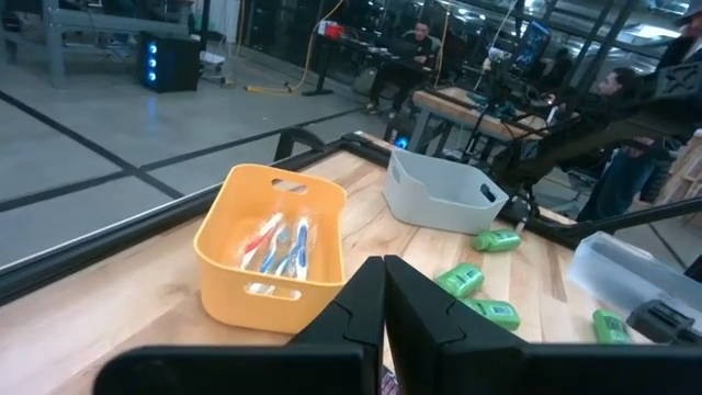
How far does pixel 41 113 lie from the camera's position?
250.5 cm

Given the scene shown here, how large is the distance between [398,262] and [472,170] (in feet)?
2.162

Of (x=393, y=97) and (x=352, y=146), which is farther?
(x=393, y=97)

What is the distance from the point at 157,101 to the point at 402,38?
2575mm

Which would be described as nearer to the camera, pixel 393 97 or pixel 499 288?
pixel 499 288

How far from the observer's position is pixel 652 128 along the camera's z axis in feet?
1.439

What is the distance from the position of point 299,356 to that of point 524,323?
20.05 inches

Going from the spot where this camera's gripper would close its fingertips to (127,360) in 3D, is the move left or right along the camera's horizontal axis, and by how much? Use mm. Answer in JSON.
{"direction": "left", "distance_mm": 32}

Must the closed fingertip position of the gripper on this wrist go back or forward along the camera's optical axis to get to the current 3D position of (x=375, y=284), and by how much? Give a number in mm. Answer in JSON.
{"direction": "back", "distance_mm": 27}

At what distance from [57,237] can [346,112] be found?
134.96 inches

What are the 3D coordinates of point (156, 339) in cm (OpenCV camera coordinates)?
(-17.0, 12.0, 30.4)

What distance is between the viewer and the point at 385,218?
1.984ft

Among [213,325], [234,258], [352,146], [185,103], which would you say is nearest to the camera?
[213,325]

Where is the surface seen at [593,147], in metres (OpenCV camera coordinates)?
(0.358, -0.080, 0.524)

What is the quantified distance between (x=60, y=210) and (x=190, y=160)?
0.887 metres

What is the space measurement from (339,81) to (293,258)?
483.1 centimetres

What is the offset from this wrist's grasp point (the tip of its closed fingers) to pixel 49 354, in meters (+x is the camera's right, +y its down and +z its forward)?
(-0.243, 0.099, 0.160)

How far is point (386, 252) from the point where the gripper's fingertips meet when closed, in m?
0.416

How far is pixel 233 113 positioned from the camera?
11.530ft

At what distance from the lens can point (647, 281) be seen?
0.595 meters

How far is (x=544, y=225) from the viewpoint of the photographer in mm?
715

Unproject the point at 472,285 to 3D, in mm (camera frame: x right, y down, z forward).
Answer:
(157, 112, 468)

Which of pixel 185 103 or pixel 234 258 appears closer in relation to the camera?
pixel 234 258

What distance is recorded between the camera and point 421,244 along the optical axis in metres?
0.568

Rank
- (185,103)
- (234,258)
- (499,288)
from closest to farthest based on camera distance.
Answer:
(234,258) < (499,288) < (185,103)

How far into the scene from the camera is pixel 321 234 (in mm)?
461

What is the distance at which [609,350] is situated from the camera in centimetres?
3.5
